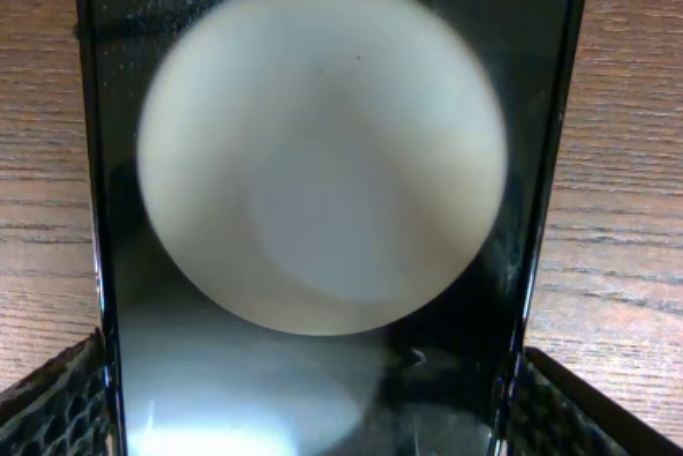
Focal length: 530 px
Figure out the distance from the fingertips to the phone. 15 mm from the fingertips.
